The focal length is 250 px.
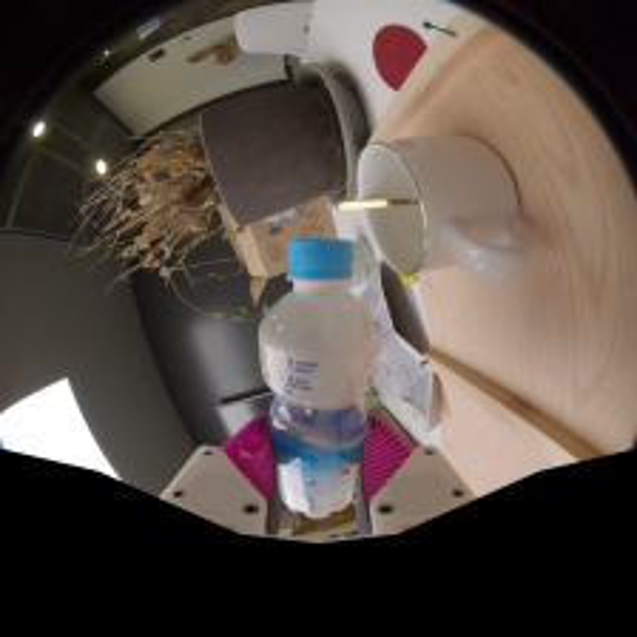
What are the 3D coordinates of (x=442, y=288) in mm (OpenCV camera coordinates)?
(128, -30, 238)

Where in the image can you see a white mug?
(433, 203)

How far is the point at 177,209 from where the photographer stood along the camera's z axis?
30.4 cm

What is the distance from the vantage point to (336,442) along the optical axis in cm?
10.8

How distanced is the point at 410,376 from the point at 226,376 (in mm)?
2363

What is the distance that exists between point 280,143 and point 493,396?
1.151ft

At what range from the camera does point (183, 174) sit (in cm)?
28.7

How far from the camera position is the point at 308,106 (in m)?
0.227

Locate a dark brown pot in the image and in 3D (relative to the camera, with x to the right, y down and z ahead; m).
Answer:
[271,149], at (-0.059, -0.202, 0.245)

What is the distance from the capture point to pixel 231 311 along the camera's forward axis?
2.338 meters

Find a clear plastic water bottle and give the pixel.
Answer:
[317, 356]

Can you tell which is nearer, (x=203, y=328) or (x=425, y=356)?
(x=425, y=356)

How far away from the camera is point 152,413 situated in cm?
198.6

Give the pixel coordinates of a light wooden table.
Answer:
[541, 257]

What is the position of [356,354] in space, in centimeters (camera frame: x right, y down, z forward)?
(1.5, 1.5, 9.8)

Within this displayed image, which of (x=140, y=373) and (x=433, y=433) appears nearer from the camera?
(x=433, y=433)

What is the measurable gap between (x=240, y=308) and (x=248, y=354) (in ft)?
1.519

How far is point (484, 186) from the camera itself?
0.094m

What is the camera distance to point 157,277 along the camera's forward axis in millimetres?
2244

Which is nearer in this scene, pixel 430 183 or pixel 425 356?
pixel 430 183

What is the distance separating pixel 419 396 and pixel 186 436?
9.824 feet
